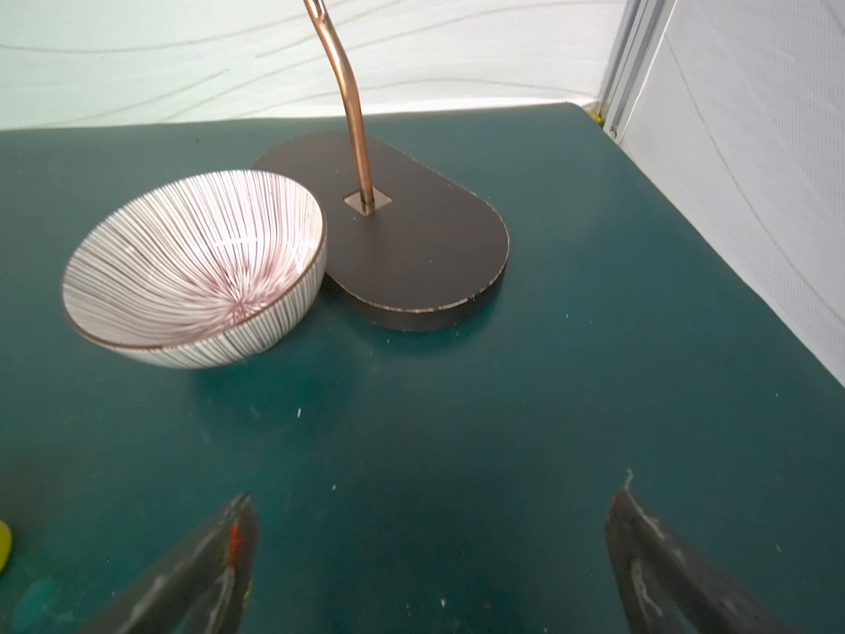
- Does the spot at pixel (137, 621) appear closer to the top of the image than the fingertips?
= no
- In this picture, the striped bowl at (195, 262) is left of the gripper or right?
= left
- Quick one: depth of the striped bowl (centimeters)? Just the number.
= 21.2
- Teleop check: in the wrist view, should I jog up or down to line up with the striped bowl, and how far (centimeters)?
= up: 1.7
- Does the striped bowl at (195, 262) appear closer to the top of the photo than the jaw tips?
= yes
